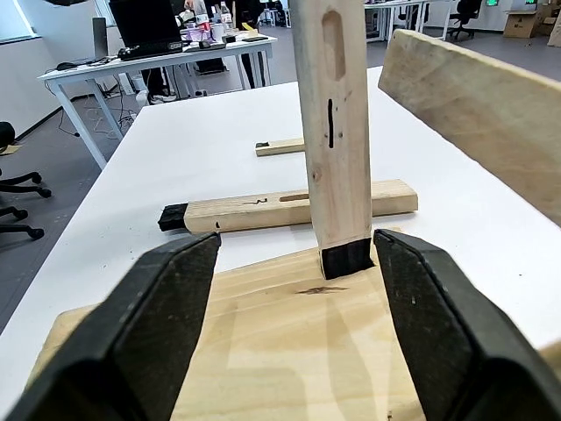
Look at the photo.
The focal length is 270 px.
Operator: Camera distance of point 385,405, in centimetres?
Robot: Maybe 11.5 centimetres.
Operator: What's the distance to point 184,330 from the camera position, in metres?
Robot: It's about 0.075 metres away.
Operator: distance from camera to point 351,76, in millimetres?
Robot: Maybe 135 millimetres.
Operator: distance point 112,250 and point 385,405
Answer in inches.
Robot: The distance is about 10.4 inches.
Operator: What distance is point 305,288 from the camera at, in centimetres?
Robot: Depth: 17.1 centimetres.
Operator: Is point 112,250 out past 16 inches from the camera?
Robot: no
